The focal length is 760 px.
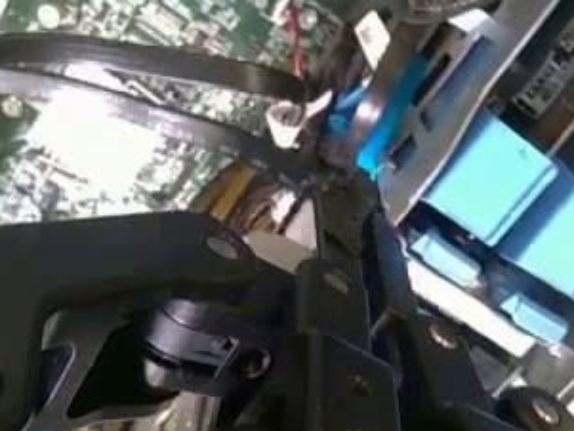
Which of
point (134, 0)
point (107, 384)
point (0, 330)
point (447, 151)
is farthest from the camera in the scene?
point (134, 0)

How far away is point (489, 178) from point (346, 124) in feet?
0.175

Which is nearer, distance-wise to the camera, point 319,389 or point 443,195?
point 319,389

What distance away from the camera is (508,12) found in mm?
209

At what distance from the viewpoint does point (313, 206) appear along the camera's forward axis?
145 mm

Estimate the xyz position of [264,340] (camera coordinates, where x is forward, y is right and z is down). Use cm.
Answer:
(10.8, -0.3, 1.8)

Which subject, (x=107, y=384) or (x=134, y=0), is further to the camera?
(x=134, y=0)

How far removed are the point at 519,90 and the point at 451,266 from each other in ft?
0.153

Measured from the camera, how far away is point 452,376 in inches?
4.34

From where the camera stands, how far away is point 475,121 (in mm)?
188

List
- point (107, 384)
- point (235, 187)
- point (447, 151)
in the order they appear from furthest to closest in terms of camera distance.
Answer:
point (235, 187), point (447, 151), point (107, 384)

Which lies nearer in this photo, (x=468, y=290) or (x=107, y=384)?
(x=107, y=384)

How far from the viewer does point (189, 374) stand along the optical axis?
0.105m

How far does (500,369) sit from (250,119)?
5.69 inches

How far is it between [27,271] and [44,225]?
0.034ft

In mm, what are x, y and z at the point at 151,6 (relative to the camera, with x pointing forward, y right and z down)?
(307, -53, -82)

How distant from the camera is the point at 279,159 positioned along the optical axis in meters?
0.164

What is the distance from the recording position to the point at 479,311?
201 mm

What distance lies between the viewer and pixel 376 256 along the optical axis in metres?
0.141

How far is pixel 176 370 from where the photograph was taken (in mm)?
104

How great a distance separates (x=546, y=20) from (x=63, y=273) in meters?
0.143

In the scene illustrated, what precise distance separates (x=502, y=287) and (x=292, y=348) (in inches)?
4.64

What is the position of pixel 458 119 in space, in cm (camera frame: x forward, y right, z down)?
(19.5, 4.4, -2.4)
